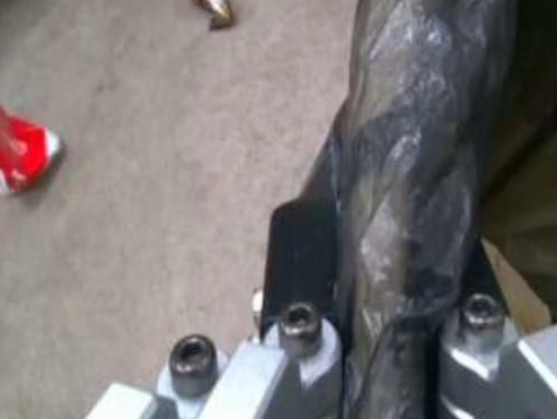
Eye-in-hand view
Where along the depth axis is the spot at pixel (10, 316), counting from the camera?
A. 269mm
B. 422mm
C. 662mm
C
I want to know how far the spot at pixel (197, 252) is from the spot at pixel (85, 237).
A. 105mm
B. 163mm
B
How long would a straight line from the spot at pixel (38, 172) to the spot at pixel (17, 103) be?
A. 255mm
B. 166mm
B
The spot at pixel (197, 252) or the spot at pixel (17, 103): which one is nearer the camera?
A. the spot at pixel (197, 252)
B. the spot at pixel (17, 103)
A
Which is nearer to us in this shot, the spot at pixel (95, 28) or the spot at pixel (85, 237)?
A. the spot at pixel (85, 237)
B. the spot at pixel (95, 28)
A
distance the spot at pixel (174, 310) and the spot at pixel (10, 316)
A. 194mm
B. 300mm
A
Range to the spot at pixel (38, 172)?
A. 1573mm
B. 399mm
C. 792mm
C
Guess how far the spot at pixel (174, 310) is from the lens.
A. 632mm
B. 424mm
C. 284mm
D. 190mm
A
